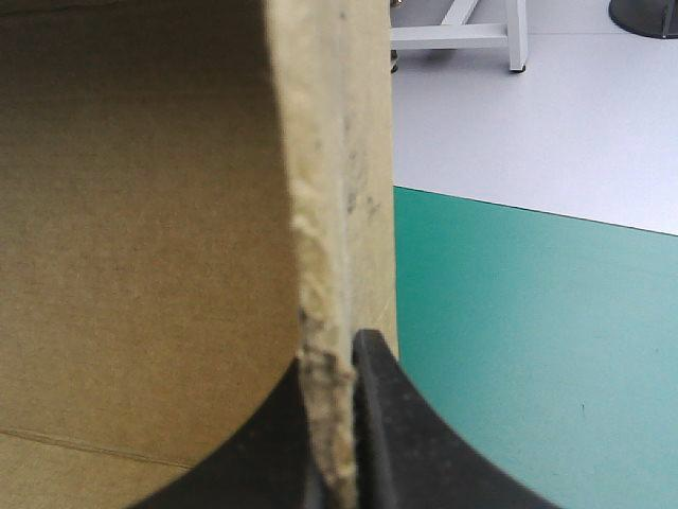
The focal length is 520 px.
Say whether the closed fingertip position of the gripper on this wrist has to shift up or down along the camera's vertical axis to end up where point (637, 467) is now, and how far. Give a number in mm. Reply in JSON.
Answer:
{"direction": "down", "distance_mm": 162}

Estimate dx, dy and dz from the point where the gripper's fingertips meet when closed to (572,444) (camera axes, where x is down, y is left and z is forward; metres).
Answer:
(0.154, -0.201, 0.334)

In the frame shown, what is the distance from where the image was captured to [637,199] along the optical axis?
1.54 meters

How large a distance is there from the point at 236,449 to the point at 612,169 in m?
1.80

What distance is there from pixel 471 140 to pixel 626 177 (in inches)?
20.72

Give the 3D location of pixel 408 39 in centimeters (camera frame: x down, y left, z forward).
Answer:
(-85.8, -31.8, 237.4)

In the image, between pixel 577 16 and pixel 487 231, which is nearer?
pixel 487 231

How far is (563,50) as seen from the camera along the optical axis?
2.11m

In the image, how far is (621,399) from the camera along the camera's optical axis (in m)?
0.47

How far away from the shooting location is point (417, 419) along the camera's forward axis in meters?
0.08

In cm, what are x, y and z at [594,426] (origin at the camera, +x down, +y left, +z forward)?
(17.2, -22.4, 46.1)

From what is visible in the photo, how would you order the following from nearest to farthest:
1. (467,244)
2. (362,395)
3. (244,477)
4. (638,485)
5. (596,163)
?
1. (244,477)
2. (362,395)
3. (638,485)
4. (467,244)
5. (596,163)

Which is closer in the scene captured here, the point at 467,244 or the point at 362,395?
the point at 362,395

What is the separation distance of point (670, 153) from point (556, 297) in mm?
1353

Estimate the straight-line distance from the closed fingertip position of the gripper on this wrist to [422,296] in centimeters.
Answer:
48.9

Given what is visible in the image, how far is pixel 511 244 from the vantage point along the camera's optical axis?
610 mm

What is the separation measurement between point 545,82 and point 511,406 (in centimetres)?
179.6

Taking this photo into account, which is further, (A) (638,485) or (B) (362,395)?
(A) (638,485)

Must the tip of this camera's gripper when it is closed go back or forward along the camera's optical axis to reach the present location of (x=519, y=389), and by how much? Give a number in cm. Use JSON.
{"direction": "forward", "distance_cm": 37.7}

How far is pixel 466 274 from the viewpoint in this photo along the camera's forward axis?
602 millimetres

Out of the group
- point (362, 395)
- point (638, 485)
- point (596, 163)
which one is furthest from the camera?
point (596, 163)

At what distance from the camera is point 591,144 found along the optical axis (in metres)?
1.73

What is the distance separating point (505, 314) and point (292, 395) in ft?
1.66

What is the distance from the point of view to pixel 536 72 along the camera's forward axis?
205.8 centimetres

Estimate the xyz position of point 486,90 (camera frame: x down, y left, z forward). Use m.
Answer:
(-0.551, -0.589, 2.082)

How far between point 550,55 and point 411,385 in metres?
2.29

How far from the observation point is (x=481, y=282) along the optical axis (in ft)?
1.93
